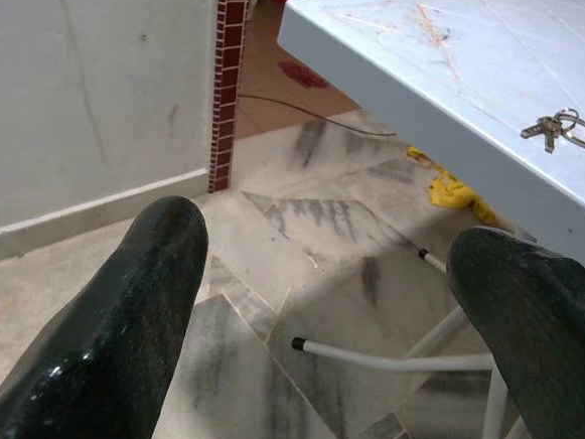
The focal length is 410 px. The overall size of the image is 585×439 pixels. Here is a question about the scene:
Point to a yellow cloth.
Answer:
(448, 185)

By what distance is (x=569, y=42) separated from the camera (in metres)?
0.48

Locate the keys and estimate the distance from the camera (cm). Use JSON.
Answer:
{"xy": [563, 127], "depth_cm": 31.0}

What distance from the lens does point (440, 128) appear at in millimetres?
299

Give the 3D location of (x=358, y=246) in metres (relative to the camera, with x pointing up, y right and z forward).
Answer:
(-0.073, 0.187, 1.149)

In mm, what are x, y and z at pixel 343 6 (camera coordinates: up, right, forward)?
(216, 52, 405)

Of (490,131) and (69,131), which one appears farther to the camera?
(69,131)

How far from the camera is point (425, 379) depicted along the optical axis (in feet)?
3.04

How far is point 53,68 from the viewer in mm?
756

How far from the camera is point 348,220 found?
3.983ft

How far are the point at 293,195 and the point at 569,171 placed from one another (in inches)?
39.09

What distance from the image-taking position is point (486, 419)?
0.63m

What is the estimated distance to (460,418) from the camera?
0.89m

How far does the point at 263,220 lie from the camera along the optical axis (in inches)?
45.29

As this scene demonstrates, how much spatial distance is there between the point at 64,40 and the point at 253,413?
0.79 meters

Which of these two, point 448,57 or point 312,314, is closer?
point 448,57

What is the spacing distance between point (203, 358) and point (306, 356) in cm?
22.2

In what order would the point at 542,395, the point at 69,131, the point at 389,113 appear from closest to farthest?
the point at 542,395, the point at 389,113, the point at 69,131

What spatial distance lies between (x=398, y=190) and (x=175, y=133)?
28.96 inches
